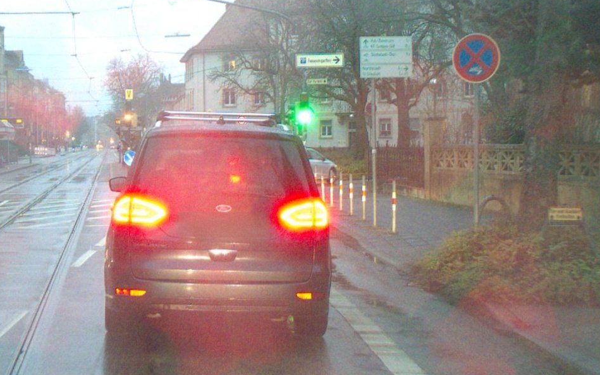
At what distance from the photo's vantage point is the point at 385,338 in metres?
8.81

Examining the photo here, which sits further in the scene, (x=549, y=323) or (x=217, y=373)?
(x=549, y=323)

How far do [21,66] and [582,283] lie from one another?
35.2 metres

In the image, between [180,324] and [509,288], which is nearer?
[180,324]

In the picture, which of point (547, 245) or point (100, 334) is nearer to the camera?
point (100, 334)

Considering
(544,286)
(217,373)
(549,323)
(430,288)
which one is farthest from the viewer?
(430,288)

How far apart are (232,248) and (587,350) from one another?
317 cm

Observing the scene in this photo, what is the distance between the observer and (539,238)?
36.5 ft

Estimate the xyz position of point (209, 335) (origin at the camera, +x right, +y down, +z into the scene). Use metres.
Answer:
(-0.67, 1.04, 7.53)

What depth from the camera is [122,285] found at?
7457 millimetres

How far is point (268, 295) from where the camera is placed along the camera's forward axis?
751cm

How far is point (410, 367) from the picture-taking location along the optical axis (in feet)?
25.4

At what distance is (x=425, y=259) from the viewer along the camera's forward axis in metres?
13.4

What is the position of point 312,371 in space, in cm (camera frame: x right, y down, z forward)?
(8, 127, 751)

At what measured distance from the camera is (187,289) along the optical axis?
24.5 ft

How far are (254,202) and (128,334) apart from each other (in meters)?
1.31

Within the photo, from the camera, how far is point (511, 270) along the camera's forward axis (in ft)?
35.9

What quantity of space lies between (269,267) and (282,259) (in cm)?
11

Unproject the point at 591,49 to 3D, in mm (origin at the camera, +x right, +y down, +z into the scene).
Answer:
(4548, -2068, 16280)

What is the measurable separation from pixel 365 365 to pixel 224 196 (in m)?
1.56

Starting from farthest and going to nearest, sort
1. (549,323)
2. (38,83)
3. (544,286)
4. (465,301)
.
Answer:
(38,83), (465,301), (544,286), (549,323)

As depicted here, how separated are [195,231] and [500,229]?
6.16 meters

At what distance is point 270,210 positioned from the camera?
24.9 ft
